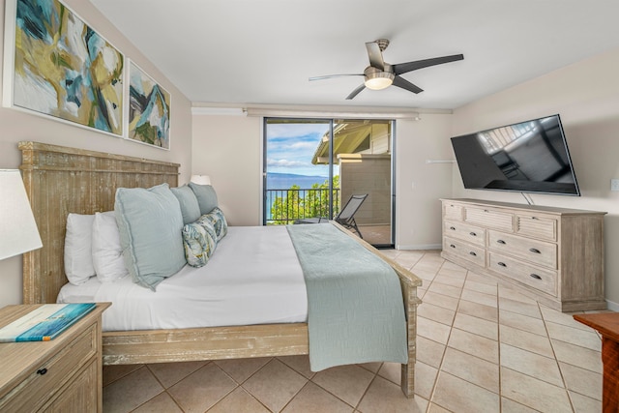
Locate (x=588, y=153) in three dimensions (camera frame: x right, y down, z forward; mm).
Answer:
(2746, -523, 2514)

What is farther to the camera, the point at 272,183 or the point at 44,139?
the point at 272,183

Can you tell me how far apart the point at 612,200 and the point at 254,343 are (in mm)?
3336

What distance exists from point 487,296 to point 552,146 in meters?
1.62

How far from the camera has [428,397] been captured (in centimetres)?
138

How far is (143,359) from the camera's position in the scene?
1280 mm

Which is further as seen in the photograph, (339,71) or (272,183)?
(272,183)

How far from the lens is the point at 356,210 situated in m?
4.24

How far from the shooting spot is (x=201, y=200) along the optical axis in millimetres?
2463

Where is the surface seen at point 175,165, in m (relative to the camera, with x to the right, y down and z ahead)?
(-1.58, -0.48, 3.02)

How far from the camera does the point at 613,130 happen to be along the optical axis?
234 centimetres

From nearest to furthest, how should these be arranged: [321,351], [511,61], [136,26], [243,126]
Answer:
[321,351]
[136,26]
[511,61]
[243,126]

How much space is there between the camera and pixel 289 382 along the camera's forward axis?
149 cm

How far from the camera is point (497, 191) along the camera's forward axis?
3.51m

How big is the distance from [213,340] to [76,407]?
0.52 metres

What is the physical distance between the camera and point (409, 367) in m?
1.36

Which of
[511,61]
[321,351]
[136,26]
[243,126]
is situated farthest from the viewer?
[243,126]

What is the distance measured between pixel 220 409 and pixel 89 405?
1.83 ft

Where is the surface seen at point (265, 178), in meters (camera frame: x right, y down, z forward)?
(-0.71, -0.45, 4.11)

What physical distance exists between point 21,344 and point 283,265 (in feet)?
3.61

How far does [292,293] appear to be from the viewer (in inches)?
52.9

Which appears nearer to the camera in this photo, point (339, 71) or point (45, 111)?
point (45, 111)

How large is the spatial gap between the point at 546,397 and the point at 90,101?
10.7 ft
